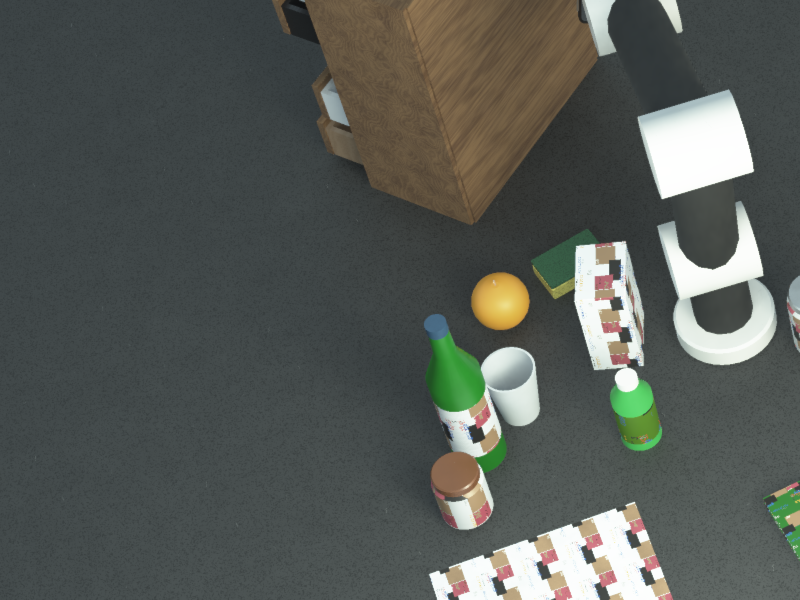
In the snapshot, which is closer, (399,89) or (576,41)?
(399,89)

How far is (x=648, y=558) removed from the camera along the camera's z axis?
12.548 ft

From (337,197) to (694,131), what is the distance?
952 mm

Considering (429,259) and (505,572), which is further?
(429,259)

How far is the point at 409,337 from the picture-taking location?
414.6cm

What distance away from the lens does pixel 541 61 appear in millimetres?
4252

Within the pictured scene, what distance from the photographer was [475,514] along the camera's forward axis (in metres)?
3.889

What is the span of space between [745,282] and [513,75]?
0.507 meters

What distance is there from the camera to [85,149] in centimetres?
452.4

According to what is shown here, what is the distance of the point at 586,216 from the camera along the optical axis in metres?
4.211

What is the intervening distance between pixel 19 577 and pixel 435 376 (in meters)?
0.689

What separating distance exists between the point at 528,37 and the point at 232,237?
55.1 cm

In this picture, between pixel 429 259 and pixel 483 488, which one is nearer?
pixel 483 488

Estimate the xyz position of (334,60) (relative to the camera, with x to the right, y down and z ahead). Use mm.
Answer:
(-94, -345, 4105)

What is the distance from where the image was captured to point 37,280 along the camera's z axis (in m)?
4.376

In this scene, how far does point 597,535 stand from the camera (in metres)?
3.865

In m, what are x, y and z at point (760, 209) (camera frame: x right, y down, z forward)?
(0.525, -0.132, 4.146)
